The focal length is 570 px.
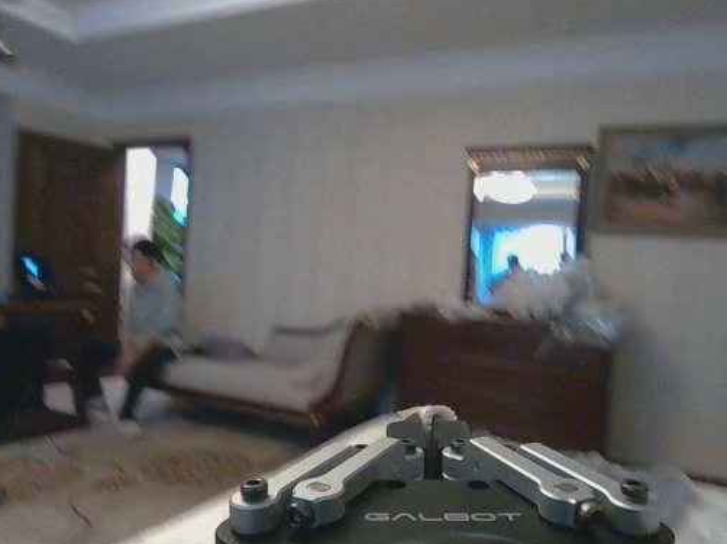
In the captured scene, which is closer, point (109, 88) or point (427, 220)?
point (427, 220)

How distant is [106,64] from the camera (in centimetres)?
425.1

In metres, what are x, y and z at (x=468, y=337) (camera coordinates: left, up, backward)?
(-0.574, -0.362, -3.060)

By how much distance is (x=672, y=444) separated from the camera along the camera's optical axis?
2.991 m

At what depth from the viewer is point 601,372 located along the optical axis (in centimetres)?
272.2

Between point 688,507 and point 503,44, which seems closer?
point 688,507

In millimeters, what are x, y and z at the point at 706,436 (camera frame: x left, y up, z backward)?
(-1861, -893, -2918)

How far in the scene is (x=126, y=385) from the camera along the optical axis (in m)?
3.603

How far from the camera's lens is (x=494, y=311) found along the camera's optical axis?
10.234 feet

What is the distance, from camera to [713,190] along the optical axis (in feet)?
9.735

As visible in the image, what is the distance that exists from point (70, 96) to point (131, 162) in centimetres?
67.5

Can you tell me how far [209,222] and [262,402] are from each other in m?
1.828

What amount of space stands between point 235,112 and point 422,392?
2698mm

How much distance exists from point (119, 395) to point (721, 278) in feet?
12.622

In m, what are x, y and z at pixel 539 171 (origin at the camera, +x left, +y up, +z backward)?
(-1.055, 0.602, -3.373)

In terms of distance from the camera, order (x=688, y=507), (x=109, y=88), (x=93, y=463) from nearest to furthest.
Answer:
(x=688, y=507), (x=93, y=463), (x=109, y=88)

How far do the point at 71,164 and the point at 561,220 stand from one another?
3.901 meters

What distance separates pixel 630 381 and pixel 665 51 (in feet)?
6.120

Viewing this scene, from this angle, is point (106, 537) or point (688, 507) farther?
point (106, 537)

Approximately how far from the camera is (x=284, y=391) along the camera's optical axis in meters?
3.316

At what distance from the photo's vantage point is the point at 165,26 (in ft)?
11.566

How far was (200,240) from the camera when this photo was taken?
183.13 inches

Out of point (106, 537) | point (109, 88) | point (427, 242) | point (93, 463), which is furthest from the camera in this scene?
point (109, 88)
